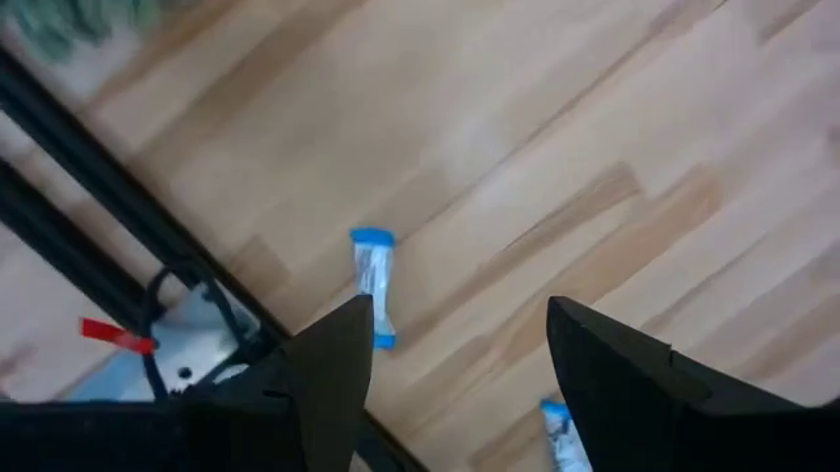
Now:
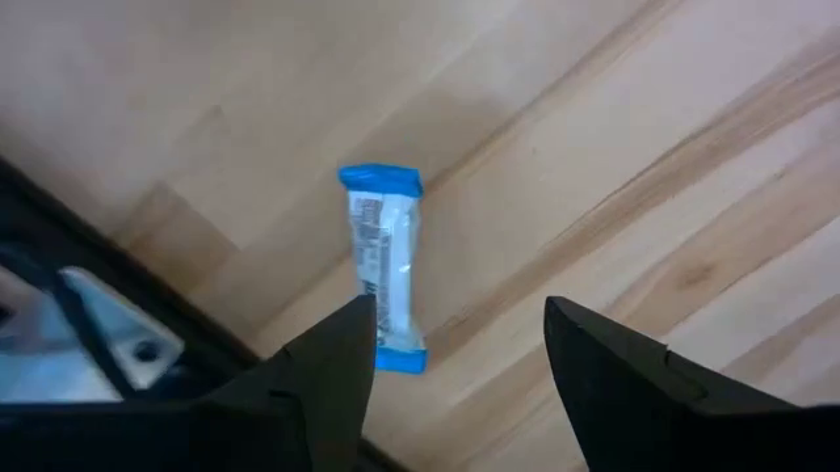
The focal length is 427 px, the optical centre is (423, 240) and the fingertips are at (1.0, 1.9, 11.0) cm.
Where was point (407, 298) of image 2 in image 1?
[384, 303]
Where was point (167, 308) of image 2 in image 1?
[252, 307]
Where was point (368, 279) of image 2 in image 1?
[363, 291]
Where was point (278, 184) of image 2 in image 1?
[317, 238]
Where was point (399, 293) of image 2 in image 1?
[380, 299]
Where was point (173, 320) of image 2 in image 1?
[256, 313]
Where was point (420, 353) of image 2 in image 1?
[391, 336]
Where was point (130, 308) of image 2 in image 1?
[239, 303]
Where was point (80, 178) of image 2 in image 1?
[215, 233]
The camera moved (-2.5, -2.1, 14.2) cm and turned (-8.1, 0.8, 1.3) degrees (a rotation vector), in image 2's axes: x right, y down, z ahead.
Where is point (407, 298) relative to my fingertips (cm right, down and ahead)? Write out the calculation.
Same point in image 1: (384, 303)
Lens distortion: small
Without the rotation = (384, 303) rotated by (8.1, -0.8, -1.3) degrees = (379, 243)
Disparity in y = 243 - 298 = -55 px
Pixels from centre = 243 - 240 = 3 px
Depth = (focal length · move down - pixels from centre · move ahead) / disparity = (427 · (-2.1) - 3 · 14.2) / (-55) = (-896.7 - 42.6) / (-55) = -939.3 / (-55) = 17.1 cm
Right of the camera = (x - centre x) · depth / focal length = (407 - 423) · 17.1 / 427 = -0.6 cm
Down from the camera = (y - centre y) · depth / focal length = (298 - 240) · 17.1 / 427 = 2.3 cm
From the fingertips = (right, down, depth) - fingertips = (-0.6, 2.3, 17.1) - (1.0, 1.9, 11.0) = (-1.6, 0.4, 6.1) cm
Between the fingers? no
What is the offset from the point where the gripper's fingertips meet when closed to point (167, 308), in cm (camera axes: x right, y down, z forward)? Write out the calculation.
Same point in image 1: (252, 307)
Lens distortion: small
Without the rotation = (252, 307) rotated by (8.1, -0.8, -1.3) degrees = (248, 250)
Disparity in x = 248 - 167 = 81 px
Pixels from centre = 248 - 423 = -175 px
Depth = (focal length · move right - pixels from centre · move ahead) / disparity = (427 · (-2.5) - (-175) · 14.2) / 81 = (-1067.5 - (-2485)) / 81 = 1417.5 / 81 = 17.5 cm
Right of the camera ≈ -10.7 cm
Down from the camera ≈ 2.8 cm
From the fingertips = (right, down, depth) - fingertips = (-10.7, 2.8, 17.5) - (1.0, 1.9, 11.0) = (-11.7, 0.9, 6.5) cm
Between the fingers? no
